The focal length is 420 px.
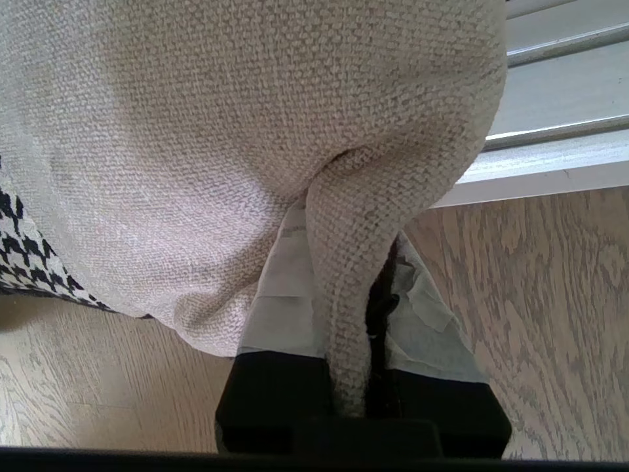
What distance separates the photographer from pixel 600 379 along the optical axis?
0.30 m

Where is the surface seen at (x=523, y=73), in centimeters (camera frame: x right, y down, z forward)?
(10.4, -8.1, 21.4)

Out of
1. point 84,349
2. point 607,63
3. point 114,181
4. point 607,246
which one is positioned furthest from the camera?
point 84,349

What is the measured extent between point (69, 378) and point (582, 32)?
63.8 cm

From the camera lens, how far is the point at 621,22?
195 mm

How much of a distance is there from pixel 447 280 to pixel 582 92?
16.1 centimetres

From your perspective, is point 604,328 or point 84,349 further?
point 84,349

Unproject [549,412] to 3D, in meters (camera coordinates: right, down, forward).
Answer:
(0.178, 0.133, 0.323)

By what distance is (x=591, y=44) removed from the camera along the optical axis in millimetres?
201

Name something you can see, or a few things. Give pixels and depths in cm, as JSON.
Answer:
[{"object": "door tracks", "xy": [599, 98], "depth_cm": 20.6}]

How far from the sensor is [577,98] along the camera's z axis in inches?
8.25

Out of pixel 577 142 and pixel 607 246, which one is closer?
pixel 577 142

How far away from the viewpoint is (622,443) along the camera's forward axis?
1.012 feet

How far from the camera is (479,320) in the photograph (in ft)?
1.07

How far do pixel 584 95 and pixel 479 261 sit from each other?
0.449ft

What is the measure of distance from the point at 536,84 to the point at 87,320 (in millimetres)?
517

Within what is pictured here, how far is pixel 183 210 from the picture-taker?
12.8 centimetres

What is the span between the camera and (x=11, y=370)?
1.954 feet
